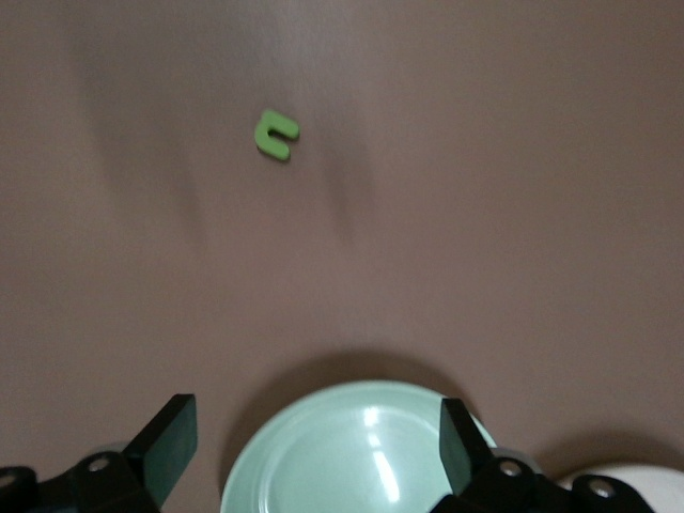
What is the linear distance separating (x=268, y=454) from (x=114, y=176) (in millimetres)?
212

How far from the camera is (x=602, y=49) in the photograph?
28.1 cm

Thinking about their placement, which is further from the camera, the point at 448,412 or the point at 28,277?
the point at 28,277

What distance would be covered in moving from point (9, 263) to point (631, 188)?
0.425 meters

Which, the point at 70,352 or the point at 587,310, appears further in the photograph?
the point at 587,310

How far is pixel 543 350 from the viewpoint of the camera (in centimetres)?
30.9

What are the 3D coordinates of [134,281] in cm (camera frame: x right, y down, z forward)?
(-13.8, 1.3, 27.0)

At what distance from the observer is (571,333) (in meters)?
0.310

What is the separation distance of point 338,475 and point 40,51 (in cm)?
33.6

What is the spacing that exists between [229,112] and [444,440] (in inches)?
8.78

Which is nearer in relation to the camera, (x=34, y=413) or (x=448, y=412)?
(x=448, y=412)

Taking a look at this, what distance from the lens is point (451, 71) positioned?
27.2 centimetres

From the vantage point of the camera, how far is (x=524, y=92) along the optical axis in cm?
27.9

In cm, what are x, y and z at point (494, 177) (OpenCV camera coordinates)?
(10.3, -5.7, 28.6)

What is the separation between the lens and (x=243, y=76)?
0.848 ft

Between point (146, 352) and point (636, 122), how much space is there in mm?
376

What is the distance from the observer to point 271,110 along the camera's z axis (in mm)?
263

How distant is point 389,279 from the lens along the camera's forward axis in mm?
288

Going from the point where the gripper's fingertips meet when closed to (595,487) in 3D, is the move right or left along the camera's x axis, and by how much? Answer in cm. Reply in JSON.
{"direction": "right", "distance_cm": 6.8}

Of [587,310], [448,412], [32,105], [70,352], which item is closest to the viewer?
[448,412]

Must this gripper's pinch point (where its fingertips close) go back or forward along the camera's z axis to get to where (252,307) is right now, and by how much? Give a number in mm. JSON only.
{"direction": "forward", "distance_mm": 116}

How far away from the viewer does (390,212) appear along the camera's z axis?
0.923 ft

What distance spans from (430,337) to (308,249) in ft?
0.354

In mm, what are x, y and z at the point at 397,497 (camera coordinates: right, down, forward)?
(39, 178, 309)

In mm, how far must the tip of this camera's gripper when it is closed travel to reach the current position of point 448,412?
53

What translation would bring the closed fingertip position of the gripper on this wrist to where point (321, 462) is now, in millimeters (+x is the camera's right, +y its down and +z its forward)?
(-7, 83, 134)

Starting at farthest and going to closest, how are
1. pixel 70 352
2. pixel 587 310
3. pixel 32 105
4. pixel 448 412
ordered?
pixel 587 310 > pixel 70 352 > pixel 32 105 > pixel 448 412
